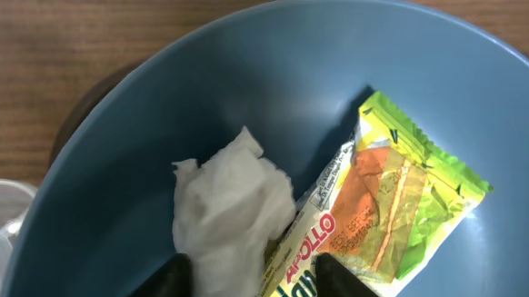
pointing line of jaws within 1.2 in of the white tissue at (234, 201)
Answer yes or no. yes
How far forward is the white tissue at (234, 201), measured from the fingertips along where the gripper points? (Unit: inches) 0.5
